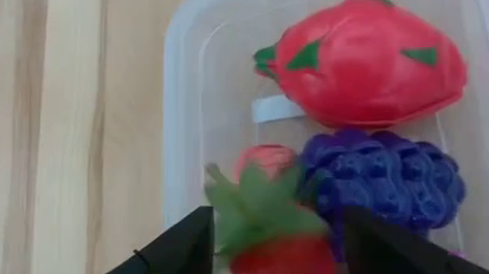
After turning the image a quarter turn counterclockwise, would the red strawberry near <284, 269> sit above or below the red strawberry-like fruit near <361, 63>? below
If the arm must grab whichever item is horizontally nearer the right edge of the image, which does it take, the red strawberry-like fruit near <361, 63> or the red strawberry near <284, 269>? the red strawberry-like fruit
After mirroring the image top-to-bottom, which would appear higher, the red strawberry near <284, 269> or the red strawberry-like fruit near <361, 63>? the red strawberry
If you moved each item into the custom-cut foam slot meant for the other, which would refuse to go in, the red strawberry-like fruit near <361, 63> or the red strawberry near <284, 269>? the red strawberry-like fruit
